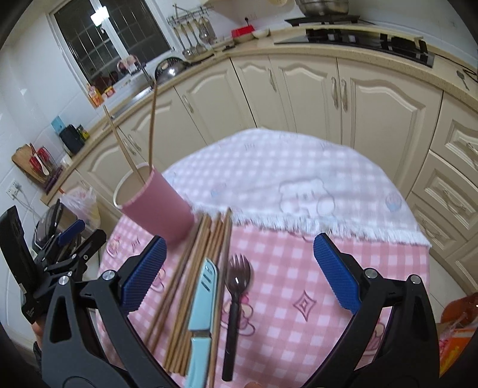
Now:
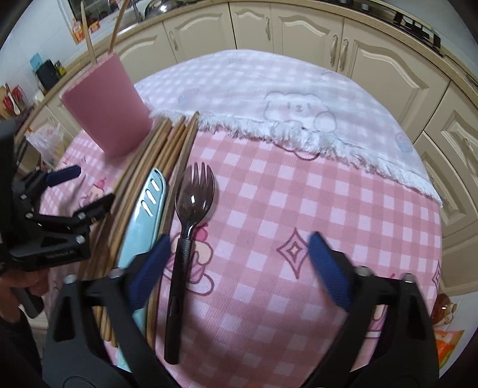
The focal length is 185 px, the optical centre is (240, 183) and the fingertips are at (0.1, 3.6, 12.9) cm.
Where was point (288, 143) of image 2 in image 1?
[297, 230]
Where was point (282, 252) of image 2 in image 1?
[296, 306]
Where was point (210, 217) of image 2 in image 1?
[249, 289]
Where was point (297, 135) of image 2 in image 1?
[304, 224]
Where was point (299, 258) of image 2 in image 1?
[307, 308]
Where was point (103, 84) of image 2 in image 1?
[153, 198]
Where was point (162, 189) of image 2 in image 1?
[214, 273]
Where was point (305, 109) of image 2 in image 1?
[310, 196]
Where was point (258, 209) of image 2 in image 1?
[280, 281]
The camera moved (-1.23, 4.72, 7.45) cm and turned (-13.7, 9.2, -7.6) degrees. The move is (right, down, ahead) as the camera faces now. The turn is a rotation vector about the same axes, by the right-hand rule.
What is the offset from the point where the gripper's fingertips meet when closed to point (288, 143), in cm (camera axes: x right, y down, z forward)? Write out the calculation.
Same point in image 1: (297, 230)
Lens distortion: too large to triangulate
Depth by eye ≈ 15.9 cm
Right of the camera ≈ 4.3 cm
Down from the camera ≈ -3.6 cm
From the fingertips = (right, down, depth) - fingertips = (4.3, -3.6, 15.9) - (0.1, 3.6, 12.9) = (4.2, -7.2, 3.0) cm
Between the fingers? no
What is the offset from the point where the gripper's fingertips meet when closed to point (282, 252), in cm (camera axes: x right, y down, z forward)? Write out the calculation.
Same point in image 1: (296, 306)
Lens distortion: too large to triangulate
Depth by eye ≈ 11.8 cm
Right of the camera ≈ 2.9 cm
Down from the camera ≈ 4.7 cm
From the fingertips = (right, down, depth) - fingertips = (2.9, 4.7, 11.8) - (0.1, 3.6, 12.9) = (2.8, 1.1, -1.1) cm
Between the fingers? maybe
